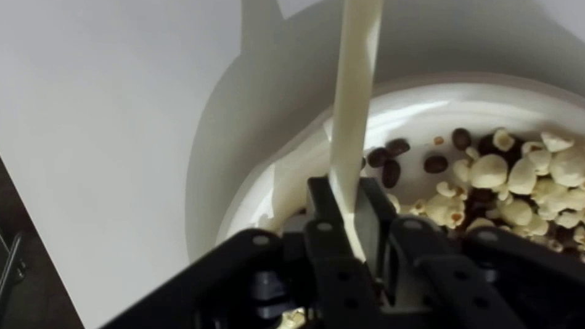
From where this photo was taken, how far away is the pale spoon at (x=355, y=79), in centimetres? ~15.2 centimetres.
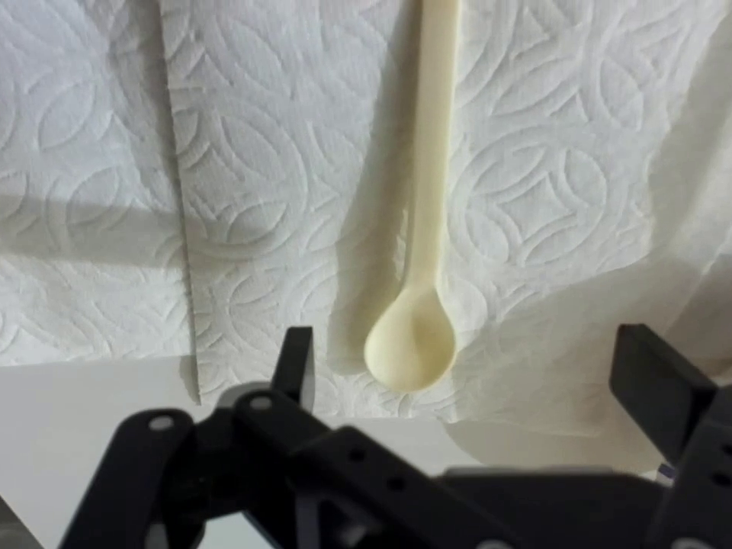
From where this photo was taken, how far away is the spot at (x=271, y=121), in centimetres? ~15.9 centimetres.
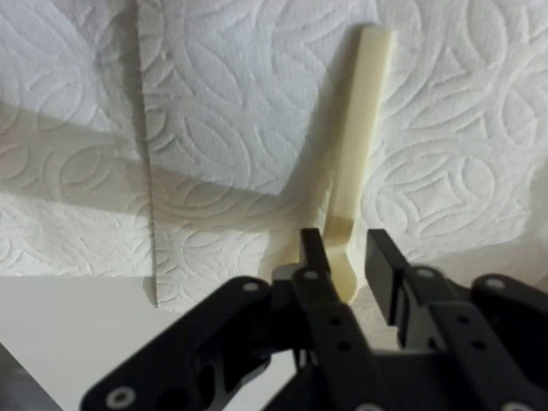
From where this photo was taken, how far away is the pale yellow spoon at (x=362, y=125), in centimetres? ~14.1 centimetres.
